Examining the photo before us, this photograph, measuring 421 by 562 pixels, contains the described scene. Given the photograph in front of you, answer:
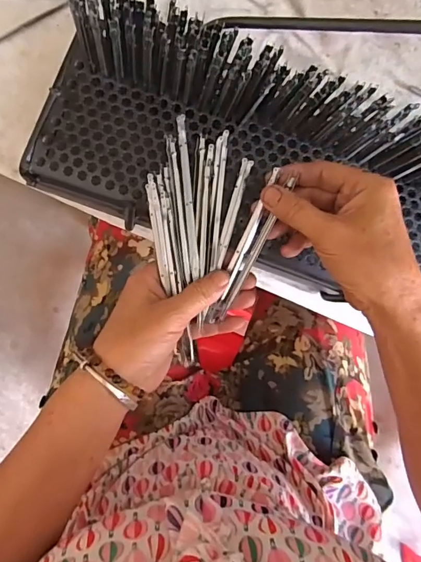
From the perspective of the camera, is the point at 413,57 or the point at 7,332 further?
the point at 7,332

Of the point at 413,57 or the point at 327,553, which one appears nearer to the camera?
the point at 327,553

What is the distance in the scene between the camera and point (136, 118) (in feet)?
1.056

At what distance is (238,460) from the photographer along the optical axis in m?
0.422

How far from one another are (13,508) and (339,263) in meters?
0.267

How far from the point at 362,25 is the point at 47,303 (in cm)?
84.6

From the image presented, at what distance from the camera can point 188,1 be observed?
405 millimetres

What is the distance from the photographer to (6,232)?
0.947m

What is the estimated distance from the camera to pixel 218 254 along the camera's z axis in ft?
1.076

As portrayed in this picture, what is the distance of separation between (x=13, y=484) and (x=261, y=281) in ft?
0.910

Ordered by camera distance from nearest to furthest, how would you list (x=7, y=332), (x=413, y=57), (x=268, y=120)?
1. (x=268, y=120)
2. (x=413, y=57)
3. (x=7, y=332)

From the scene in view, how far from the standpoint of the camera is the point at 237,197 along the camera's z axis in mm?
323

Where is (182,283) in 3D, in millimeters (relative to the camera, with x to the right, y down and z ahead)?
(-22, -1, 319)

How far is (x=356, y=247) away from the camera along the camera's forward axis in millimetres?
266

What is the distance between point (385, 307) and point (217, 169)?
15.6 centimetres

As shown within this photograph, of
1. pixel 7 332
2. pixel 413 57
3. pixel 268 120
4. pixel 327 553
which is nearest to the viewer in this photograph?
pixel 327 553

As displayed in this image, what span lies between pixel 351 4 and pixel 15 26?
0.351 m

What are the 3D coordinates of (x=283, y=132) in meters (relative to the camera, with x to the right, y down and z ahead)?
(0.061, -0.127, 0.341)

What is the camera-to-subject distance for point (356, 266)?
267mm

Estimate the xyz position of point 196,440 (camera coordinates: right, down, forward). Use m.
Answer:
(-0.016, 0.162, 0.445)

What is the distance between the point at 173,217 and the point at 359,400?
0.321 m

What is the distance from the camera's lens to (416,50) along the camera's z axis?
1.527 ft
